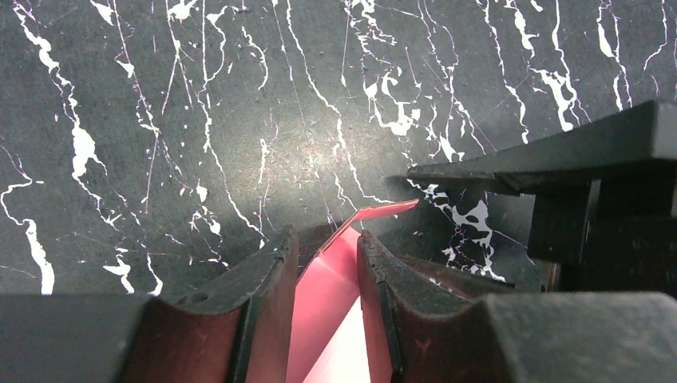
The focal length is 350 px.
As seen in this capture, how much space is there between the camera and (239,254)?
0.679ft

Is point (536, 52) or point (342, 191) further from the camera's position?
point (536, 52)

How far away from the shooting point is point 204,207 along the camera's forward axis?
0.204 metres

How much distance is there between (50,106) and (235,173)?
0.347 feet

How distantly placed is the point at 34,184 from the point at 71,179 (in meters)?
0.018

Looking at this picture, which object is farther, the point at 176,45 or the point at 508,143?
the point at 508,143

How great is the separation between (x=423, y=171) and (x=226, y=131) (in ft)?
0.391

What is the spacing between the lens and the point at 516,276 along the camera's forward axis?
0.244 meters

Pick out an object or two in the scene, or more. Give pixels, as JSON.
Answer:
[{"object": "sheet", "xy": [340, 275]}]

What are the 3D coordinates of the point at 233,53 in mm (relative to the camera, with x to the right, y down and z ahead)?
(-60, -86, 209)

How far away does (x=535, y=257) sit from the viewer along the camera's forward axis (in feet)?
0.635

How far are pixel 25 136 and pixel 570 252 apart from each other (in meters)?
0.289

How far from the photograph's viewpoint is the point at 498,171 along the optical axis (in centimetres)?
16.7

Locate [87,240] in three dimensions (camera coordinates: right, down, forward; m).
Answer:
(-0.137, 0.026, 0.191)

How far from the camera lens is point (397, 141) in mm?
228

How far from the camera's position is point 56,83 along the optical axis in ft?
0.622

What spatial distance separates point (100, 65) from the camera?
0.194 metres

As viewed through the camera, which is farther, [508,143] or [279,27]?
[508,143]
